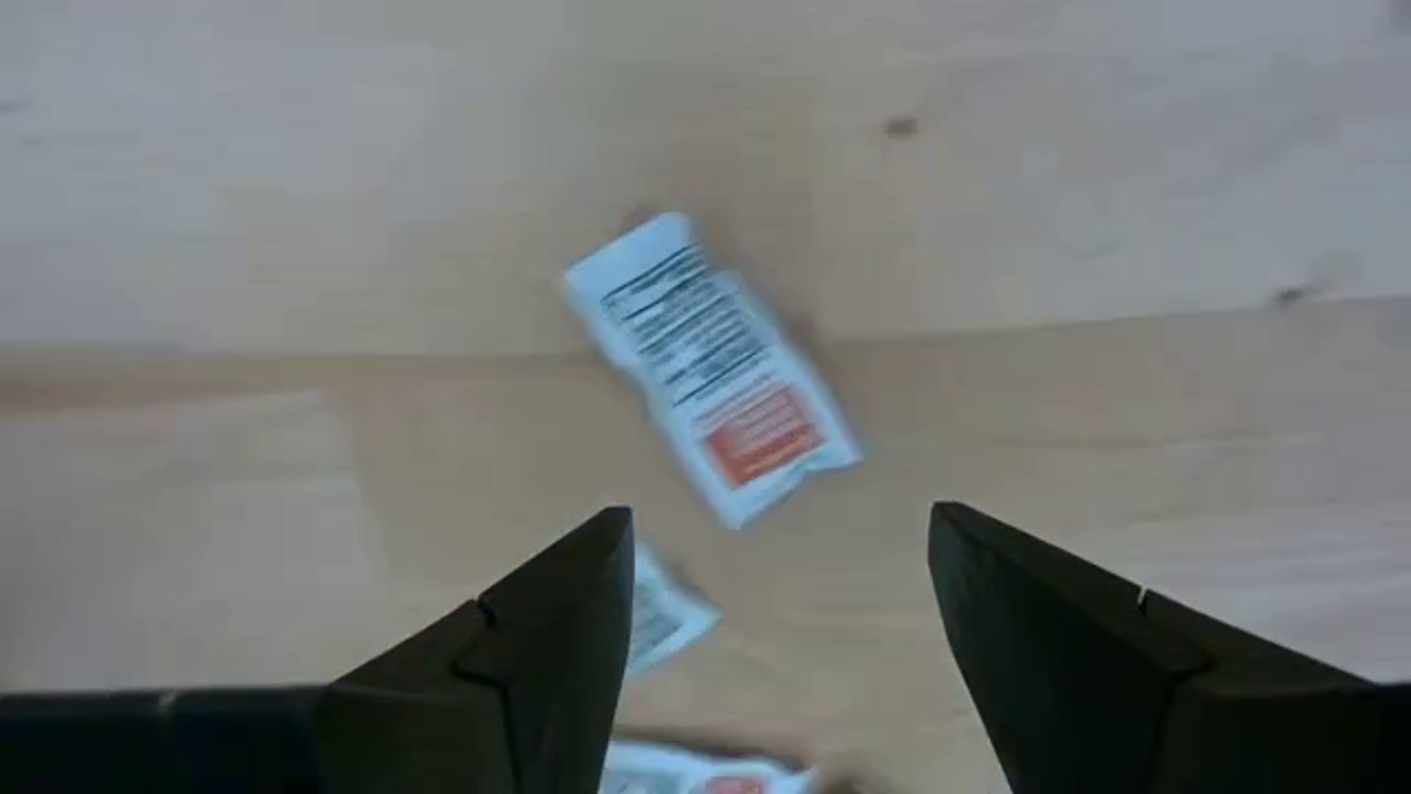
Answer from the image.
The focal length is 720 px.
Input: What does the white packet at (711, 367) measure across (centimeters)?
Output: 2.9 centimeters
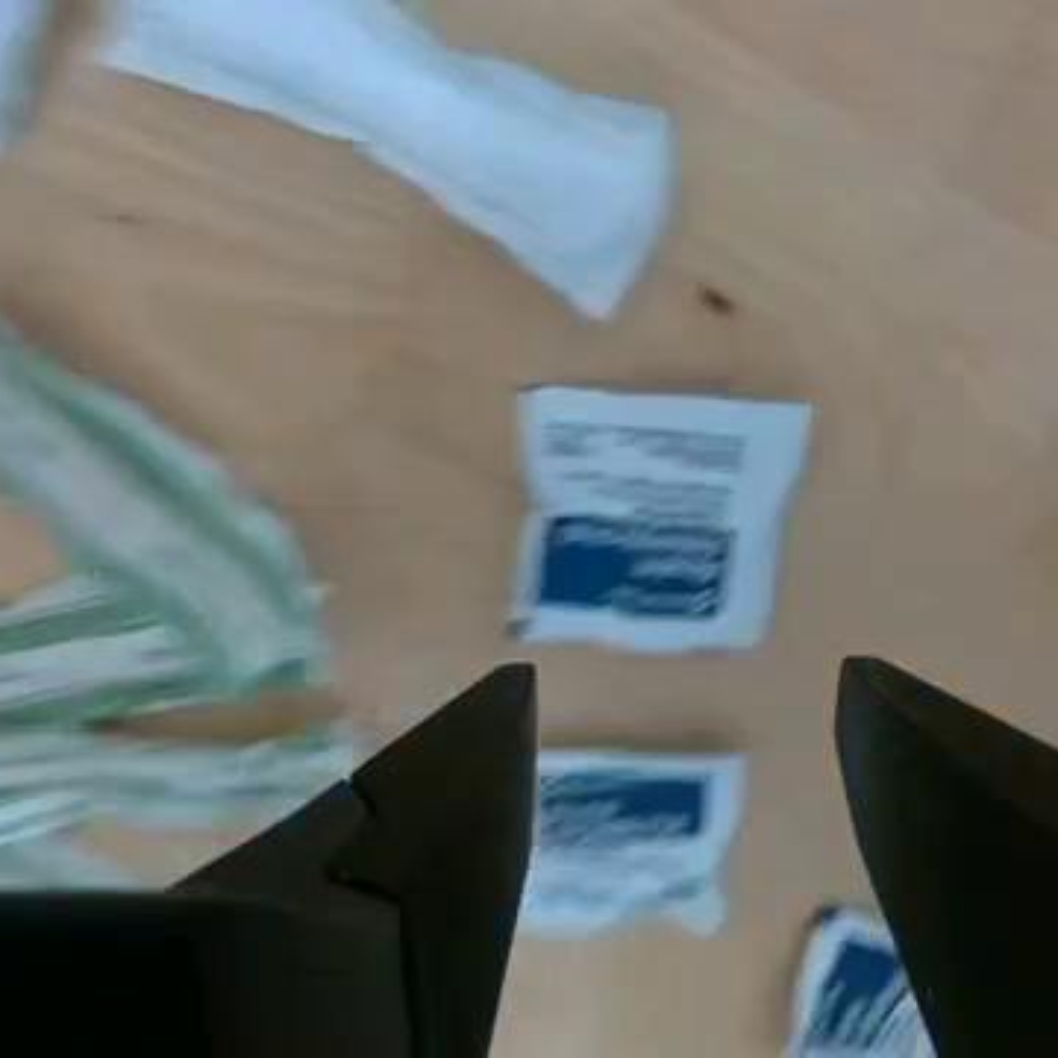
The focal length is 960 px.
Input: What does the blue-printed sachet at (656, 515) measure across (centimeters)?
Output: 4.6 centimeters
